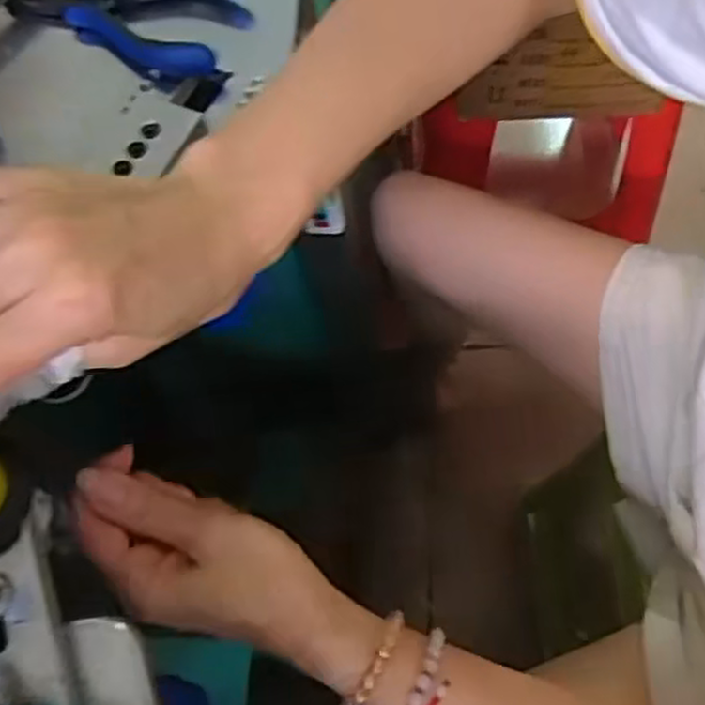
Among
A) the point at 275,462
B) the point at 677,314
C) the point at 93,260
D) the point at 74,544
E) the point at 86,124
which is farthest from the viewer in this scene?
the point at 275,462

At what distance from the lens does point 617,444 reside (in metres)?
0.581

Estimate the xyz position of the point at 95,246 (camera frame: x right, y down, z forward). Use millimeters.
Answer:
(-84, -35, 265)

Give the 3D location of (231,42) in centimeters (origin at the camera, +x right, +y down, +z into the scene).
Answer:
(-6.5, -17.2, 43.7)

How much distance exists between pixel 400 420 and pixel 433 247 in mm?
475

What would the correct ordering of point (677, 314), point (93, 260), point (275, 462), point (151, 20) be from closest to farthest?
point (93, 260) → point (151, 20) → point (677, 314) → point (275, 462)

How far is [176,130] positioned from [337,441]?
2.423 ft

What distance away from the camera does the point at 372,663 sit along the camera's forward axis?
1.134 ft

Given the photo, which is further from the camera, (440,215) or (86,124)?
(440,215)

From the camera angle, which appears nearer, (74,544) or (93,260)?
(93,260)

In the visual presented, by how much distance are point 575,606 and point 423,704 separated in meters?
0.652

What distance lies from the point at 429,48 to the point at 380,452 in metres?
0.776

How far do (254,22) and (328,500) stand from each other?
735 mm

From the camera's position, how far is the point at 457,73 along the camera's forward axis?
14.08 inches

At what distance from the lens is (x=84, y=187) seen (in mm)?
293

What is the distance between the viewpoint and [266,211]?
1.015 ft

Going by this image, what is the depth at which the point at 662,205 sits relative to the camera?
949 millimetres

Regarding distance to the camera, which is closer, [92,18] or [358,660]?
[358,660]

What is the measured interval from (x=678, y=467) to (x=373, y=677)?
28.2 cm

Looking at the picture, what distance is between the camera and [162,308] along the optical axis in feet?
0.950

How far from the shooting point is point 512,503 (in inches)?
39.51

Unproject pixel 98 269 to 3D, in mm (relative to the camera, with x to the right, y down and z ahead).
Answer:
(-82, -27, 261)

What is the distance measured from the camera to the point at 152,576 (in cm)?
34.7
